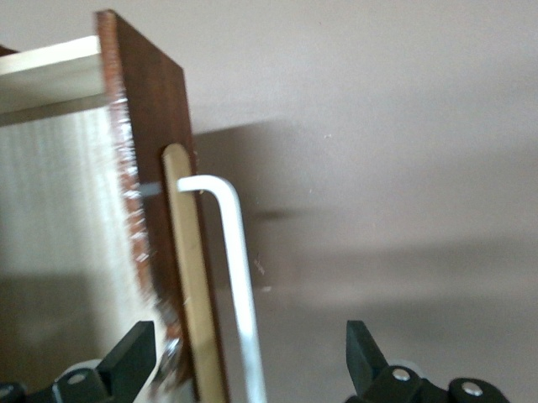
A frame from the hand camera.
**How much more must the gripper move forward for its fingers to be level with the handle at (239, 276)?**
Approximately 0.7 centimeters

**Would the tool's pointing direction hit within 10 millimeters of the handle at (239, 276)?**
No

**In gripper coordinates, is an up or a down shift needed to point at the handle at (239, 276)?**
Up

